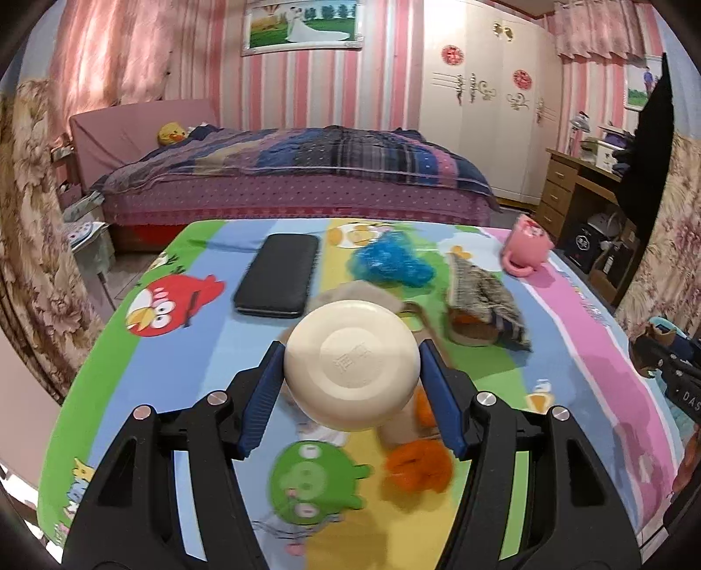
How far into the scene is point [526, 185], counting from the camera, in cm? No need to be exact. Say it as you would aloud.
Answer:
two hundred twenty-six centimetres
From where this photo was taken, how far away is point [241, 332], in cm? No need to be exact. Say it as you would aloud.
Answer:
twenty-five centimetres
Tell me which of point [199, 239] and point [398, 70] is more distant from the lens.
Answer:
point [398, 70]
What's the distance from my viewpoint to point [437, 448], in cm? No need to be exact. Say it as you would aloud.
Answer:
fourteen centimetres
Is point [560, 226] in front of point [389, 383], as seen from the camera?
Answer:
no
